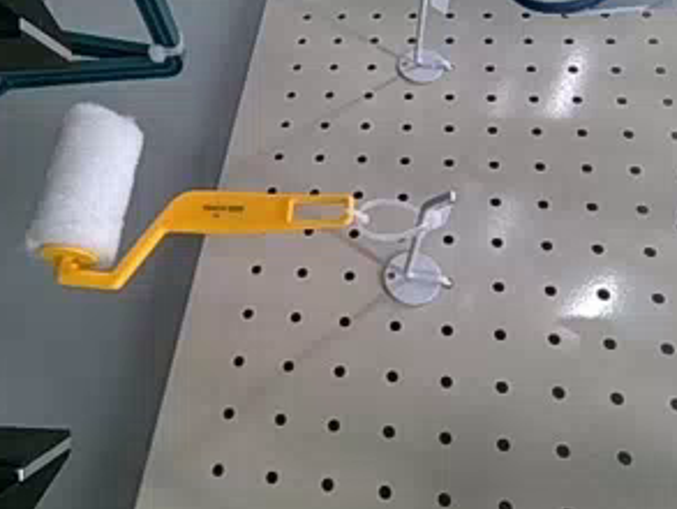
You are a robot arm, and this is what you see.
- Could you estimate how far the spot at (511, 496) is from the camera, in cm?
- Roughly 24.6 cm.
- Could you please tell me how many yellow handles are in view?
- There is one yellow handle in view.
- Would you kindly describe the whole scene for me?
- A small paint roller with a fluffy white cover and a yellow handle is attached by a white loop to a hook on a pale perforated board. Part of another hook is visible higher up on the board. Dark parts, probably the gripper's, show at the left edge against a grey background.
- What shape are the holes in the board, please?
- The holes in the board are round.
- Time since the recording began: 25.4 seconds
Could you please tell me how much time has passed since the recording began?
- 25.4 seconds
